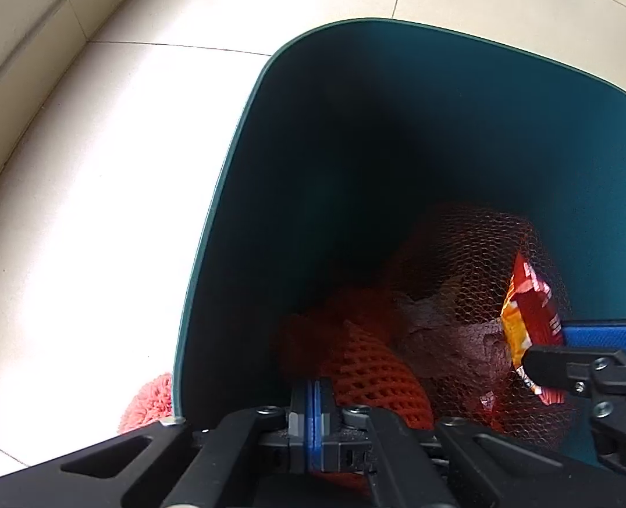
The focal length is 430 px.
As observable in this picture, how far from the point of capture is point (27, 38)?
466 mm

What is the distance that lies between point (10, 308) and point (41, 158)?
203 mm

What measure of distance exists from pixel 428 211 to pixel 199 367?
0.708ft

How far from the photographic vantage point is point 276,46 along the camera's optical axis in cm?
55.5

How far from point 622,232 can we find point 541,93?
102mm

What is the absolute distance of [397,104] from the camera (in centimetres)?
22.8

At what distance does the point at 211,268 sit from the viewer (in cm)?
14.7

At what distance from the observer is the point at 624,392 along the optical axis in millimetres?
129

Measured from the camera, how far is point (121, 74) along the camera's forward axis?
1.758 ft

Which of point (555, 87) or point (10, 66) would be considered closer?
point (555, 87)

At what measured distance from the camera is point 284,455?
9.2 cm

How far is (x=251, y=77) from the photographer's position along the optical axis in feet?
1.734

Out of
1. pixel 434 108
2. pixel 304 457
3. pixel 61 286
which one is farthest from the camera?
pixel 61 286

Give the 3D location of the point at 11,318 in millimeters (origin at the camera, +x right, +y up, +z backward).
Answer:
(-336, -65, -397)

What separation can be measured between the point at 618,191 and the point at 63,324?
1.616 feet

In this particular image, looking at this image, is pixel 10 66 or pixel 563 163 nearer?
pixel 563 163

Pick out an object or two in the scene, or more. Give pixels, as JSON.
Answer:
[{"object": "red mesh bag", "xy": [477, 257]}, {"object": "orange foam net", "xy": [368, 361]}, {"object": "red snack wrapper", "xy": [530, 315]}]

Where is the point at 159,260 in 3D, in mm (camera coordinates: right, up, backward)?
(-156, -5, -425)
